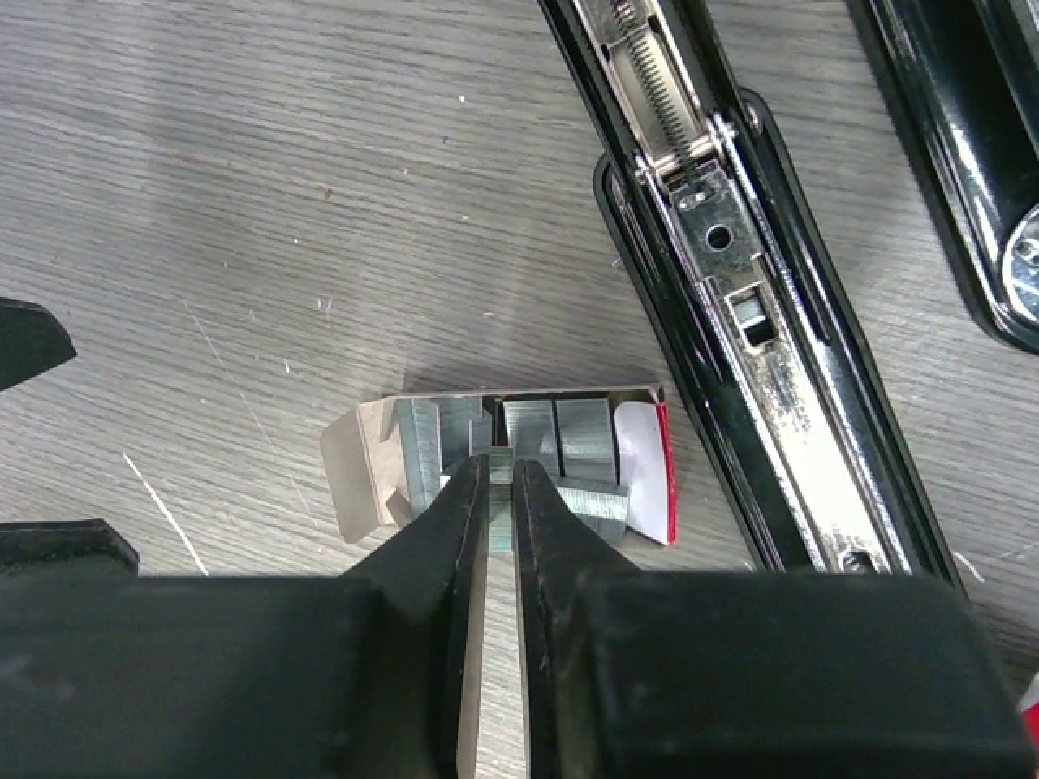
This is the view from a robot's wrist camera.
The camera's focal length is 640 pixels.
What's the biggest dimension of the silvery staple strip at <586, 421>? Roughly is fine.
Answer: 2 cm
If I'm looking through this camera, how far away is the silvery staple strip at <586, 421>? Roughly is fine.
Answer: 15 cm
teleop here, will the silvery staple strip at <586, 421> fit between the pads at 3 cm open? Yes or no?
Answer: Yes
